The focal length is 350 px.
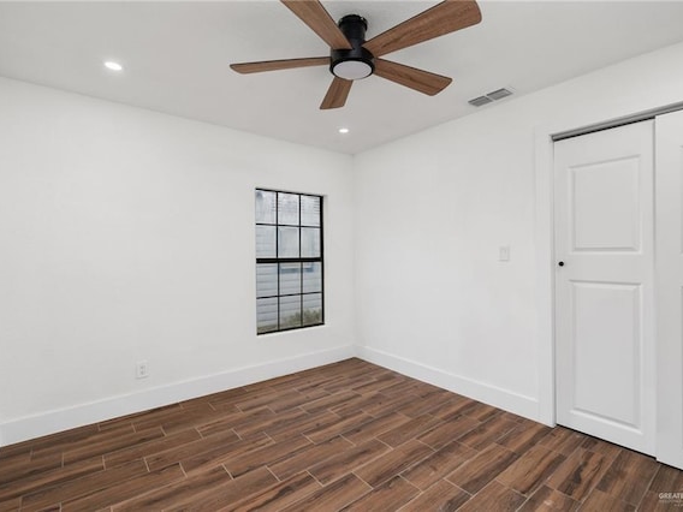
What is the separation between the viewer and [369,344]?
4.24m

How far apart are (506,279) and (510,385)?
33.9 inches

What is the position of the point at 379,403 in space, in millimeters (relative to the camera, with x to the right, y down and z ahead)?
(329, 1282, 3073)

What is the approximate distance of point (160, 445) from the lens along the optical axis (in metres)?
2.43

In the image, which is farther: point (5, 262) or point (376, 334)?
point (376, 334)

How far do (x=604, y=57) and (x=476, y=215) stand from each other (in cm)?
135

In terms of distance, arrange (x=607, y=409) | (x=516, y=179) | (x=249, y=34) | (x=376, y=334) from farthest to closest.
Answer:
(x=376, y=334)
(x=516, y=179)
(x=607, y=409)
(x=249, y=34)

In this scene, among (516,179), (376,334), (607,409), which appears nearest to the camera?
(607,409)

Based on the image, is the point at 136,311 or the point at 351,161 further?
the point at 351,161

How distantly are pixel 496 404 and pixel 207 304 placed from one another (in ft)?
8.83

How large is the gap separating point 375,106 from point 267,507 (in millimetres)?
2882

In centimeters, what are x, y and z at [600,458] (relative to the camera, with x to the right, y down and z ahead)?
(163, 128, 222)

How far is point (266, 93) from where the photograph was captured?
2713 millimetres

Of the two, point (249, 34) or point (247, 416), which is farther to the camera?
point (247, 416)

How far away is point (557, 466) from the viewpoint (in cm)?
214

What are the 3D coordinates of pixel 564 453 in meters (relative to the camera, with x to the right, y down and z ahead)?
(1.44, 1.28, 2.28)

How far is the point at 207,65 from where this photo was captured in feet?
7.61

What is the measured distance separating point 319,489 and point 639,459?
2.00 m

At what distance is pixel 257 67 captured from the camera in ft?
6.44

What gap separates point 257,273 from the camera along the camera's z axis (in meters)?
3.78

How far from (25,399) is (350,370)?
2731 mm

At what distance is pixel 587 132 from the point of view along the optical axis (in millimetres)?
2507

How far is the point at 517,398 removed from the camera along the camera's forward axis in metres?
2.82
